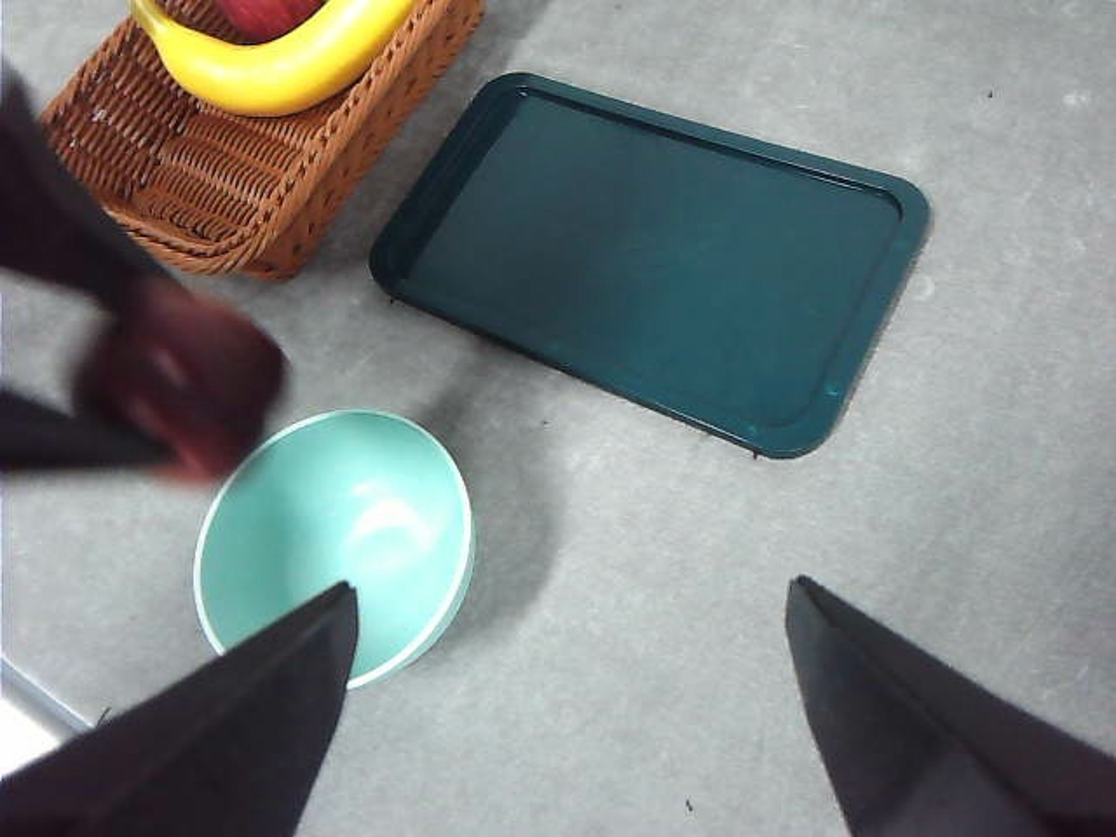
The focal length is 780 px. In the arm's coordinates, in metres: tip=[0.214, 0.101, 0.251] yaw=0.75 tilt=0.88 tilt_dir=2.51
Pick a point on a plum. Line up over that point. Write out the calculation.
Plum: at (180, 377)
Where the gripper would land: (694, 744)
Error right in the picture ≈ -0.120 m
Error up in the picture ≈ 0.079 m
Picture right, in the arm's axes = (cos(yaw), sin(yaw)) = (cos(0.75), sin(0.75)) = (0.732, 0.682)
Picture up, in the arm's axes = (-sin(yaw), cos(yaw)) = (-0.682, 0.732)
Move = error right × picture right + error up × picture up = -0.120 × (0.732, 0.682) + 0.079 × (-0.682, 0.732) = (-0.142, -0.024) m
New position = tip + move = (0.214, 0.101) + (-0.142, -0.024) = (0.072, 0.077) m
Distance to move = √((-0.142)² + (-0.024)²) = 0.144 m
Lined up to begin with (within 0.02 m)? 0.144 ≥ 0.02, so no
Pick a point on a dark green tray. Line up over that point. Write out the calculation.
Dark green tray: at (653, 255)
Where the gripper would land: (694, 744)
Error right in the picture ≈ -0.003 m
Error up in the picture ≈ 0.237 m
Picture right, in the arm's axes = (cos(yaw), sin(yaw)) = (cos(0.75), sin(0.75)) = (0.732, 0.682)
Picture up, in the arm's axes = (-sin(yaw), cos(yaw)) = (-0.682, 0.732)
Move = error right × picture right + error up × picture up = -0.003 × (0.732, 0.682) + 0.237 × (-0.682, 0.732) = (-0.164, 0.171) m
New position = tip + move = (0.214, 0.101) + (-0.164, 0.171) = (0.050, 0.272) m
Distance to move = √((-0.164)² + 0.171²) = 0.237 m
Lined up to begin with (within 0.02 m)? 0.237 ≥ 0.02, so no
